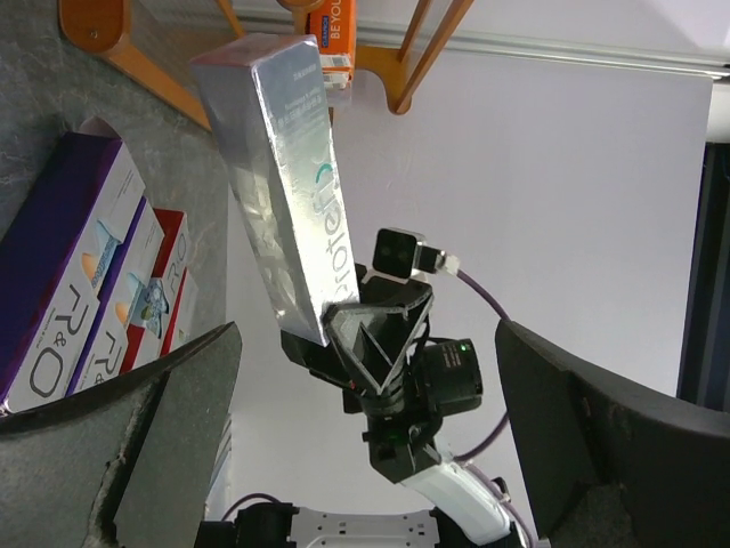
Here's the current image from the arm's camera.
Q1. Can the hand, opened 3cm, get around the long plain silver toothpaste box? Yes or no?
A1. No.

Q2. What's the biggest dimension of the long plain silver toothpaste box in cm?
A2. 14.7cm.

Q3. Let me know the depth of the long plain silver toothpaste box. In cm, please.
A3. 18.1cm.

